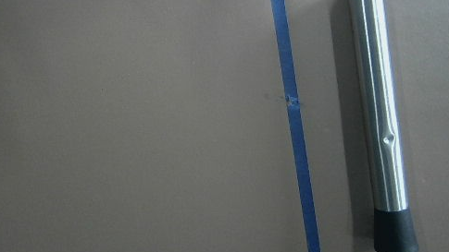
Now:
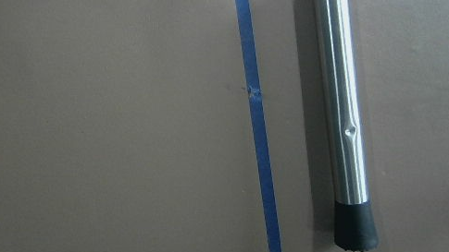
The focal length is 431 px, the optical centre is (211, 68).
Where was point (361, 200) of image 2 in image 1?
[401, 208]
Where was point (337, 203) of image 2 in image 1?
[376, 210]
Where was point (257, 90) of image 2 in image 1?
[295, 98]
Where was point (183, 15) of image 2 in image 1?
[223, 27]
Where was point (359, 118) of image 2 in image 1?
[397, 126]
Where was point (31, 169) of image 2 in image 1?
[82, 174]
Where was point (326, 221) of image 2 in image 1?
[365, 227]
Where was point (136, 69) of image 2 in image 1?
[179, 80]
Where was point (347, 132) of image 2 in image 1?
[386, 140]
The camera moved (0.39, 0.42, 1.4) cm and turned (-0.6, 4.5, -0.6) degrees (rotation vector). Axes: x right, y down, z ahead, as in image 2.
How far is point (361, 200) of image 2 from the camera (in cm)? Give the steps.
Match in image 1: (401, 208)
Lens distortion: small
Without the rotation = (401, 208) rotated by (0.6, -4.5, 0.6) degrees = (360, 201)
Shift in x = 360 − 361 = -1 px, too small to triangulate
Depth by eye ≈ 31.6 cm
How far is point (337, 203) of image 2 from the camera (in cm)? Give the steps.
Match in image 1: (376, 210)
Lens distortion: small
Without the rotation = (376, 210) rotated by (0.6, -4.5, 0.6) degrees = (336, 203)
Shift in x = 336 − 337 = -1 px, too small to triangulate
Depth by eye ≈ 32.2 cm
